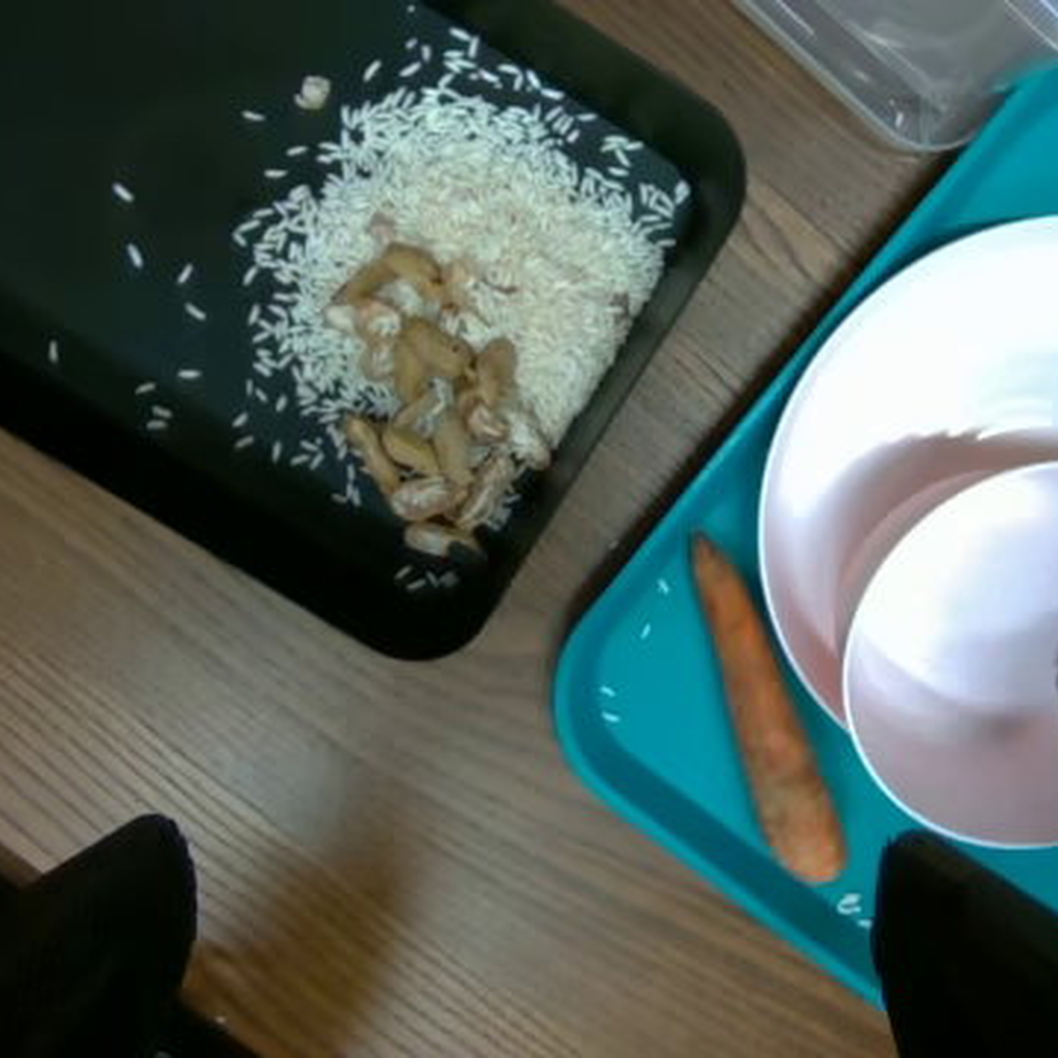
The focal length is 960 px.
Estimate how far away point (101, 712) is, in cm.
34.5
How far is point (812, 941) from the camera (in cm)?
33.6
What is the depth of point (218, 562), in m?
0.333
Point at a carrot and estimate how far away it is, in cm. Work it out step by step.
Pixel: (800, 821)
Edge pixels: (693, 539), (822, 883)
Size in pixels = √((822 − 693)² + (883 − 539)²) = 367 px
Actual size ≈ 12.3 cm
Distance = focal length × actual size ÷ size in pixels = 960 × 12.3 ÷ 367 = 32.2 cm
